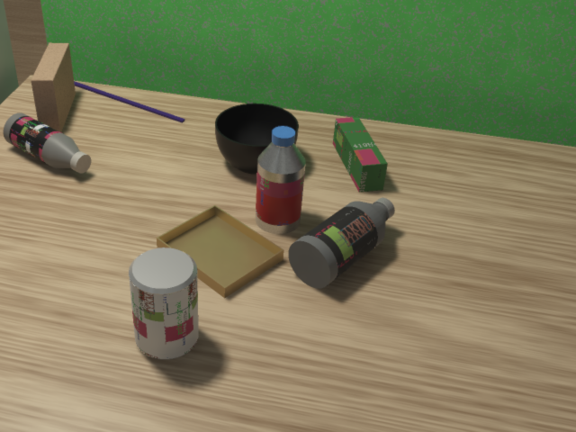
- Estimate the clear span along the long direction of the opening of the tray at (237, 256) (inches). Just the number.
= 5.1
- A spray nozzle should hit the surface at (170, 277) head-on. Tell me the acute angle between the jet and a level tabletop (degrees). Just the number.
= 90
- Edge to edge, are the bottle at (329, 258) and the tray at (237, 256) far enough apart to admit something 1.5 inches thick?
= No
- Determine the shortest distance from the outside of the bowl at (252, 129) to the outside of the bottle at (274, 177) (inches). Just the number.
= 2.1
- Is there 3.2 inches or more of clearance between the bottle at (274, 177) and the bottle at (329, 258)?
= No
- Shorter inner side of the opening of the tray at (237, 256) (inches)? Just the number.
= 4.0
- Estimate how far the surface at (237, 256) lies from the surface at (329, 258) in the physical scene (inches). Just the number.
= 5.4
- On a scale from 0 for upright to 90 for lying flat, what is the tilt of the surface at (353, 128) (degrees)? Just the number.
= 90
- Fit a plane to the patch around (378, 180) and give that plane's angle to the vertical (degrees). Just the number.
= 0
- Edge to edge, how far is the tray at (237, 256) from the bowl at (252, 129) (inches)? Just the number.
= 3.6
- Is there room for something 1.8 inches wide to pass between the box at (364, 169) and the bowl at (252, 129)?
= Yes
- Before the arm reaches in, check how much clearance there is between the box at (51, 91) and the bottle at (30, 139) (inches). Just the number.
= 0.5
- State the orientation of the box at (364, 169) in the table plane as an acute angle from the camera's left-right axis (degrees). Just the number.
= 76
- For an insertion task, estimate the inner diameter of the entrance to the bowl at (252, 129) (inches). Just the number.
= 4.8
